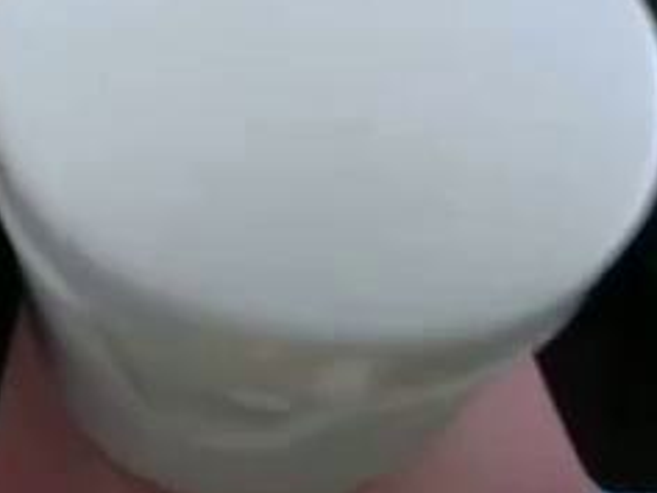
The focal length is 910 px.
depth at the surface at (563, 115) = 3.4cm
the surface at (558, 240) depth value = 3.2cm
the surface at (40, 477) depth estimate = 5.9cm
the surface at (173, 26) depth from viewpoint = 3.3cm
